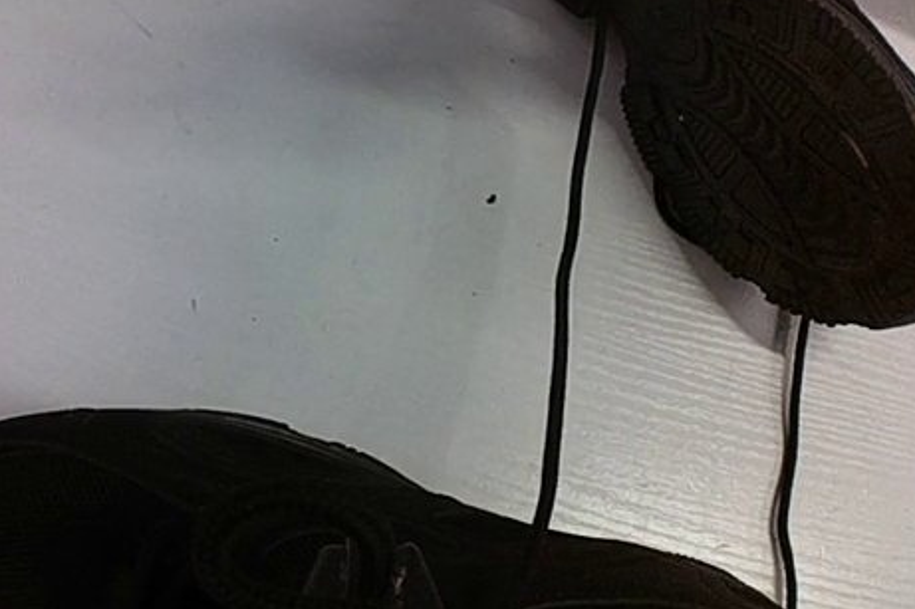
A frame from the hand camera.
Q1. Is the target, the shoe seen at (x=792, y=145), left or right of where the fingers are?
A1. right

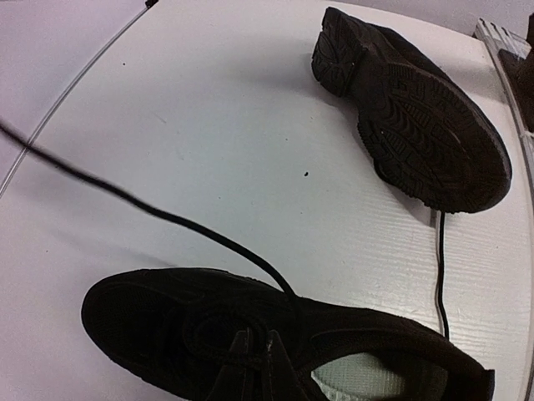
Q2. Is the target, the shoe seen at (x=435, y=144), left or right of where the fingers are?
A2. right

